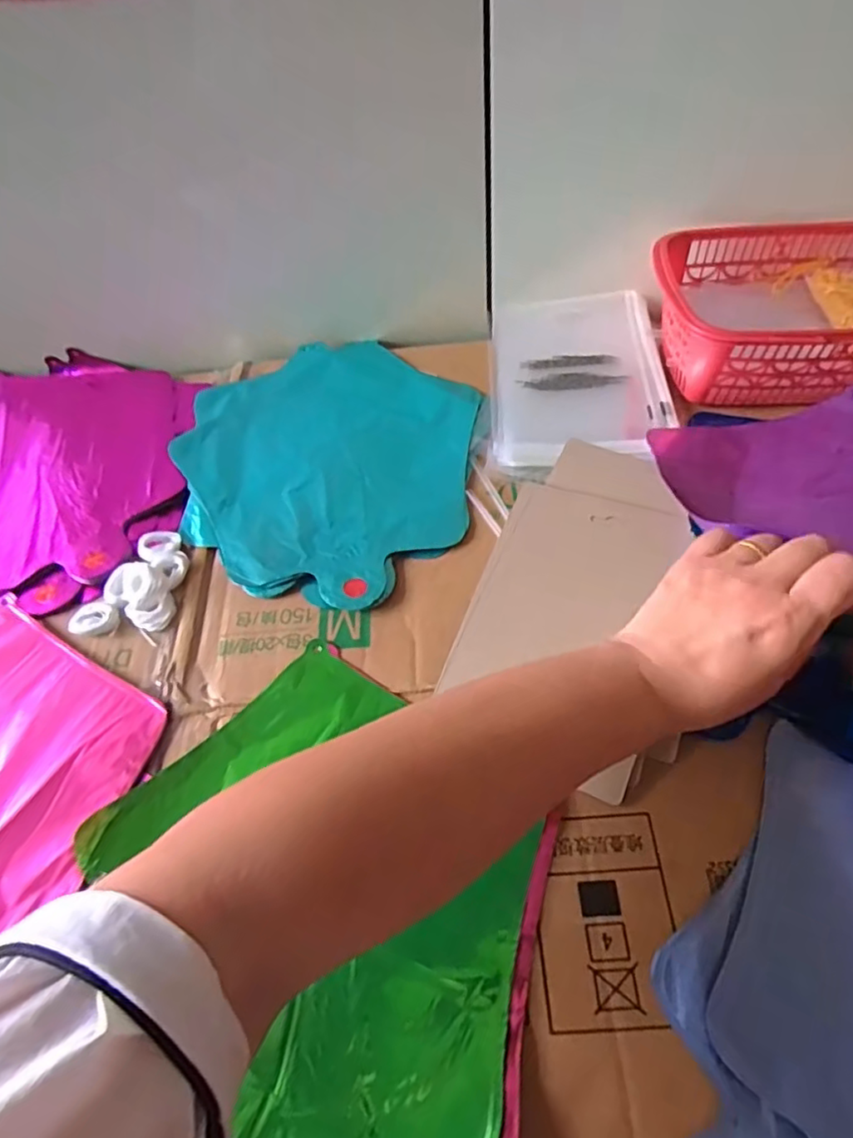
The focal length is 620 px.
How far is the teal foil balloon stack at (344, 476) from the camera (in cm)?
47.6
